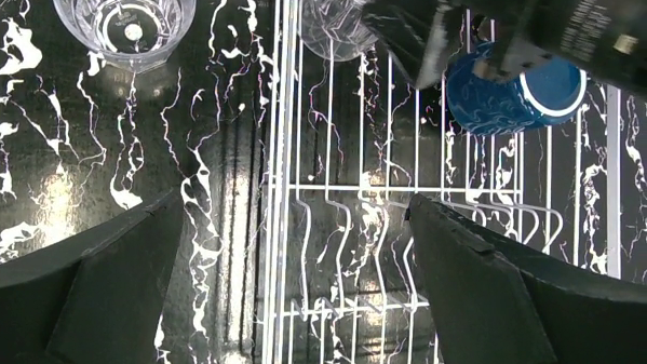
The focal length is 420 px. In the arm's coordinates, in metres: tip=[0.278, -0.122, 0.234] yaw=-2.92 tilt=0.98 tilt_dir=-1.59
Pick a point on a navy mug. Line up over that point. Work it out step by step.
Navy mug: at (512, 96)
Spot straight below the gripper: (210, 186)
Gap right in the image ~ 0.228 m
Gap up in the image ~ 0.078 m
Image right, in the arm's axes = (cos(yaw), sin(yaw)) = (cos(-2.92), sin(-2.92)) = (-0.976, -0.220)
Image up, in the arm's axes = (-sin(yaw), cos(yaw)) = (0.220, -0.976)
Move = gap right * image right + gap up * image up = 0.228 * (-0.976, -0.220) + 0.078 * (0.220, -0.976) = (-0.205, -0.126) m
New position = tip + move = (0.278, -0.122) + (-0.205, -0.126) = (0.073, -0.248) m
Length of the move = sqrt((-0.205)**2 + (-0.126)**2) = 0.241 m
Lined up to begin with (within 0.02 m)? 0.241 >= 0.02, so no
